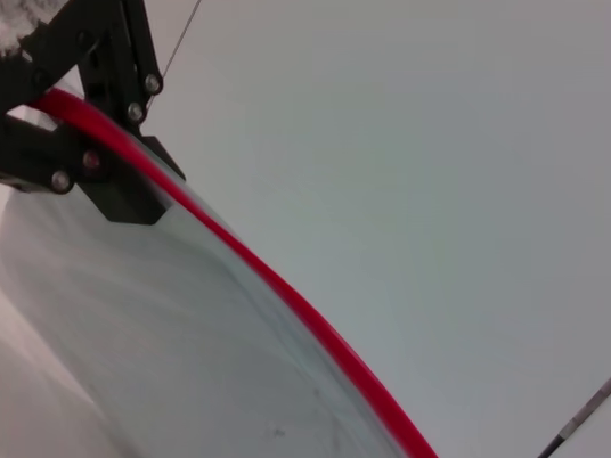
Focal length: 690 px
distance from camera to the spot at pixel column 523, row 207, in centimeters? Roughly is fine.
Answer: 33
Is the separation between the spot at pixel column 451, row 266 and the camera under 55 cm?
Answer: Yes
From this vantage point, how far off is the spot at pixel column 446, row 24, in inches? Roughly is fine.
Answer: 14
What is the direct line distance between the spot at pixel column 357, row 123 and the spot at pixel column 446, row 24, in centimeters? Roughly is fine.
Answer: 7
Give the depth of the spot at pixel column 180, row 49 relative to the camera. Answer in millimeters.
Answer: 456
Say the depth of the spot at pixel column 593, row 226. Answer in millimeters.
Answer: 311
